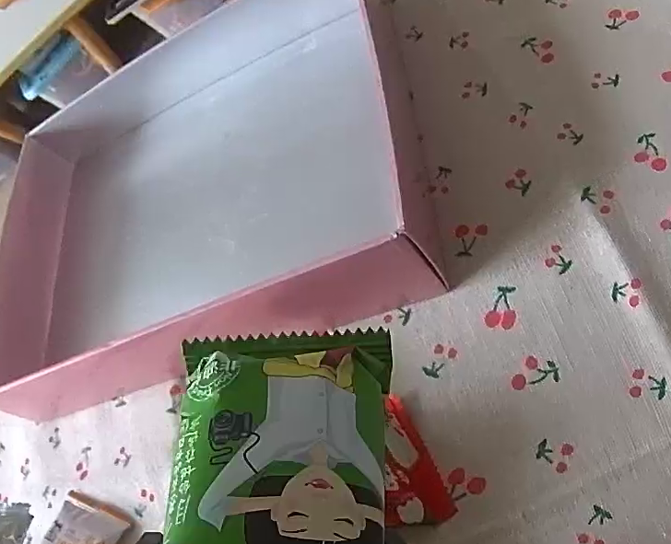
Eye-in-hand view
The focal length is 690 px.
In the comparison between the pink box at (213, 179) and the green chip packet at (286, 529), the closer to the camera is the green chip packet.
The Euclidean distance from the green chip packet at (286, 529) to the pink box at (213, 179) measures 29 cm.
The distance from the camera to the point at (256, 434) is 12 cm.
